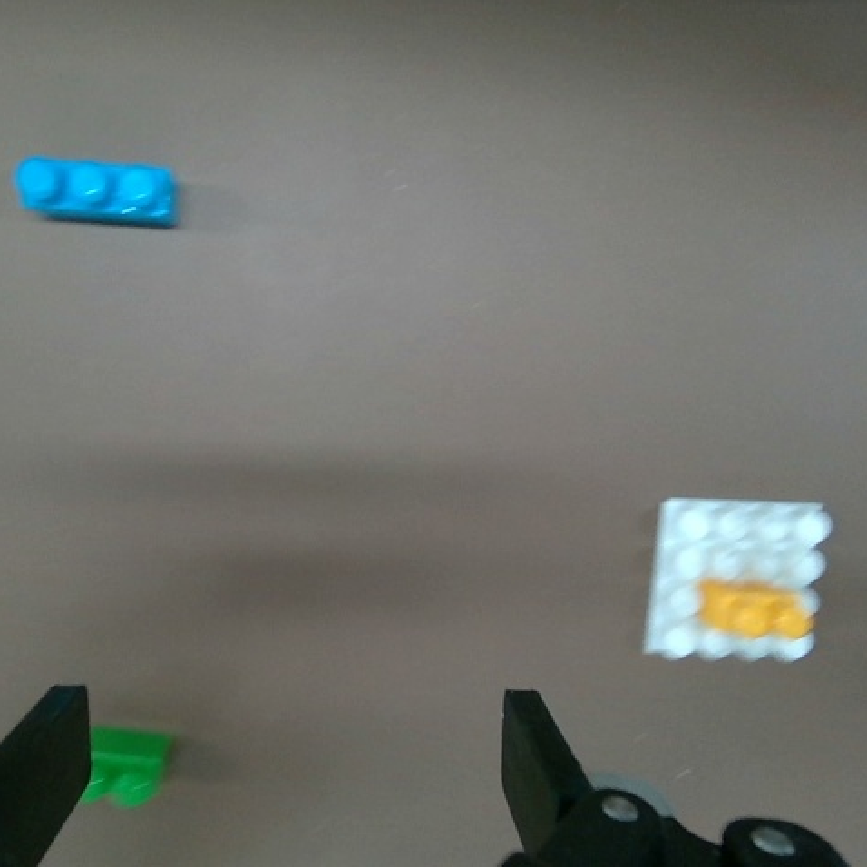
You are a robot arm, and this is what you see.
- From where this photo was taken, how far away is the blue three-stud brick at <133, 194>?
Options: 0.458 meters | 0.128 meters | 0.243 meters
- 0.458 meters
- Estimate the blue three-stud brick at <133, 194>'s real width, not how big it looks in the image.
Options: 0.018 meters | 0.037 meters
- 0.037 meters
